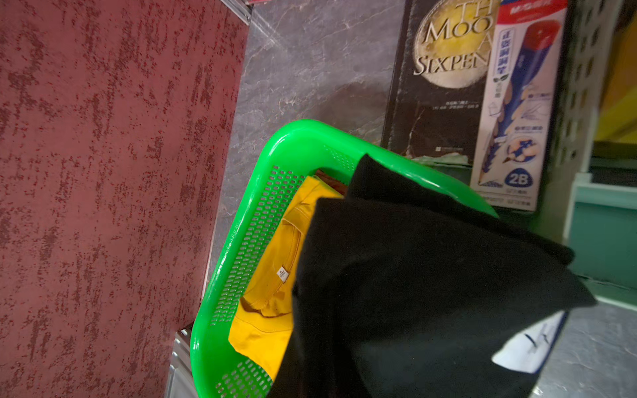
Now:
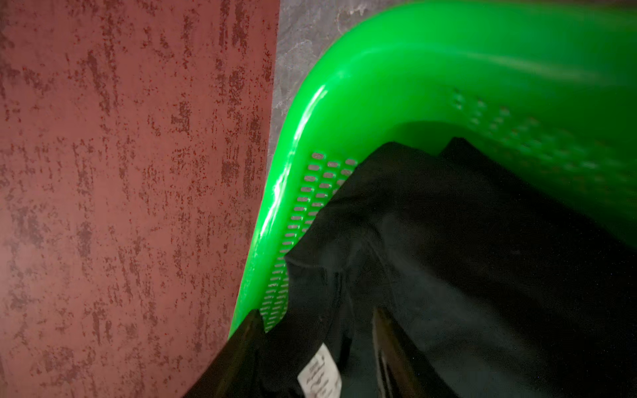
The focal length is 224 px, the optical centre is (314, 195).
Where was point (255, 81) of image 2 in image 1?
[214, 127]
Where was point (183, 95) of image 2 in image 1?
[159, 131]
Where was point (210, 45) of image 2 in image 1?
[184, 101]
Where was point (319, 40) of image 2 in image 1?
[268, 112]
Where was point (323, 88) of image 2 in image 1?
[282, 138]
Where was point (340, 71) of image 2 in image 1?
[288, 133]
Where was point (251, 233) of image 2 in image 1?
[198, 249]
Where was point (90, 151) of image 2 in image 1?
[75, 166]
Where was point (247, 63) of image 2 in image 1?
[210, 115]
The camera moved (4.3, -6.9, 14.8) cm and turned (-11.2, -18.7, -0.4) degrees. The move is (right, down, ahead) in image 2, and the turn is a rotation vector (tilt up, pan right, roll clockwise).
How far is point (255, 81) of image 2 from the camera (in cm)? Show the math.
Same point in image 1: (214, 127)
Lens distortion: small, but non-square pixels can throw off triangulation
Depth ≈ 38.6 cm
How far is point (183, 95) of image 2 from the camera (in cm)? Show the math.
Same point in image 1: (159, 131)
Lens distortion: small
Without the rotation = (159, 131) rotated by (11.2, 18.7, 0.4) degrees = (244, 93)
Disparity in x = 244 − 183 = 61 px
Pixels from centre = 244 − 314 = -70 px
Depth = (focal length × move right − pixels from centre × move ahead) ÷ disparity = (224 × 4.3 − (-70) × 14.8) ÷ 61 = (963.2 − (-1036)) ÷ 61 = 1999.2 ÷ 61 = 32.8 cm
